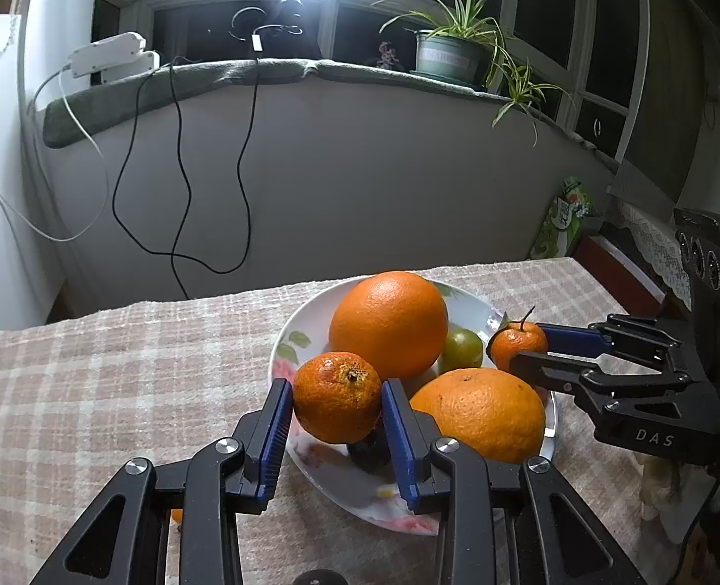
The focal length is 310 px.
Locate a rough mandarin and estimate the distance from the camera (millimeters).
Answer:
[337, 397], 109 millimeters

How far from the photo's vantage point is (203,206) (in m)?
0.43

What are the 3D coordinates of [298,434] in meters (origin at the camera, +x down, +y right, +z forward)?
(0.066, -0.028, 0.132)

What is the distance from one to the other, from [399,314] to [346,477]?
0.08m

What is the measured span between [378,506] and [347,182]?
0.50m

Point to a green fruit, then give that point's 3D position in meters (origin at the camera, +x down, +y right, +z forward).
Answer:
(462, 350), at (0.036, 0.065, 0.188)

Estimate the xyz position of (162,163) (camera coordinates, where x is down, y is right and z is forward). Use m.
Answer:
(-0.191, -0.279, 0.354)

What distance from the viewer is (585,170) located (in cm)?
73.1

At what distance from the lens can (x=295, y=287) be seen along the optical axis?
0.26m

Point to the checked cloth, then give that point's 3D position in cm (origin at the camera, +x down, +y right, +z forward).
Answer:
[91,376], at (5.8, -19.0, 15.3)

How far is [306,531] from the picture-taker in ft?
0.39

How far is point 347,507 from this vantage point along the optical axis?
10.5 centimetres

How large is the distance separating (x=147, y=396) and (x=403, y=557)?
7.03 inches

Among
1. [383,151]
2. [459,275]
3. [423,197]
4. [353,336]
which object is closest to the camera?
[353,336]

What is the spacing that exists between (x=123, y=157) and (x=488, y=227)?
77.9cm

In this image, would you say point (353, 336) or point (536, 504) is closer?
point (536, 504)

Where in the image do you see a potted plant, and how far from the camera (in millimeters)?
(449, 56), 463 millimeters

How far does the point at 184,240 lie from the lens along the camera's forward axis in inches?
17.50

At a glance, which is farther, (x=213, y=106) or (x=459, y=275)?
(x=213, y=106)

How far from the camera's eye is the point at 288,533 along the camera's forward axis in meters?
0.12

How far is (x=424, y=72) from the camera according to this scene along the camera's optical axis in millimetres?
510

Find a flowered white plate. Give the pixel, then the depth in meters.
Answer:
[293, 325], 0.183 meters
